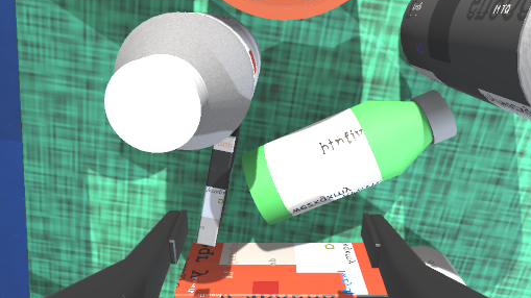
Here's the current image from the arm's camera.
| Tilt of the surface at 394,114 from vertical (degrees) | 34 degrees |
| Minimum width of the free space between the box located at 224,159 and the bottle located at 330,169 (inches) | 0.2 inches |
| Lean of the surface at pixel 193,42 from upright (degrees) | 32 degrees |
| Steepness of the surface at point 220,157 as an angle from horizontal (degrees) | 0 degrees |
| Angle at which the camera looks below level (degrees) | 70 degrees |
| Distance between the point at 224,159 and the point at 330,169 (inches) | 2.3 inches |
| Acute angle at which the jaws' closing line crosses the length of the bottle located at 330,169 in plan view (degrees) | 25 degrees |
